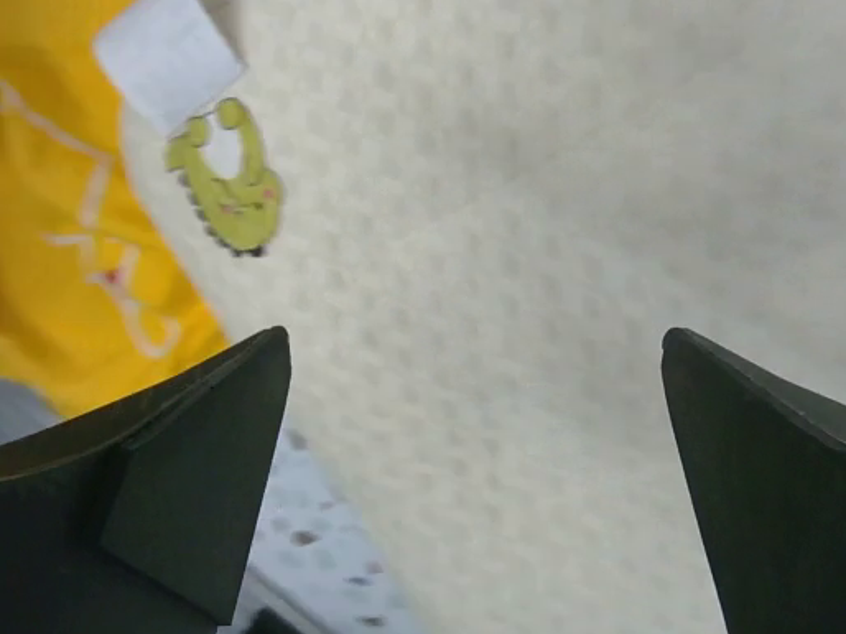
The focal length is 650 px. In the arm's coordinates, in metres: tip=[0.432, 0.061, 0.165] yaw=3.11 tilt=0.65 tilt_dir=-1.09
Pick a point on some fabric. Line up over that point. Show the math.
Fabric: pixel (60, 272)
Going straight down, the gripper lands at: (562, 244)
Error right in the image ≈ -0.355 m
Error up in the image ≈ -0.074 m
Image right, in the arm's axes = (cos(yaw), sin(yaw)) = (cos(3.11), sin(3.11)) = (-1.000, 0.032)
Image up, in the arm's axes = (-sin(yaw), cos(yaw)) = (-0.032, -1.000)
Move = error right × image right + error up × image up = -0.355 × (-1.000, 0.032) + (-0.074) × (-0.032, -1.000) = (0.357, 0.063) m
Goal = tip + move = (0.432, 0.061) + (0.357, 0.063) = (0.789, 0.124) m
Length of the move = √(0.357² + 0.063²) = 0.363 m
Lined up before the move (within 0.02 m)? 0.363 ≥ 0.02, so no
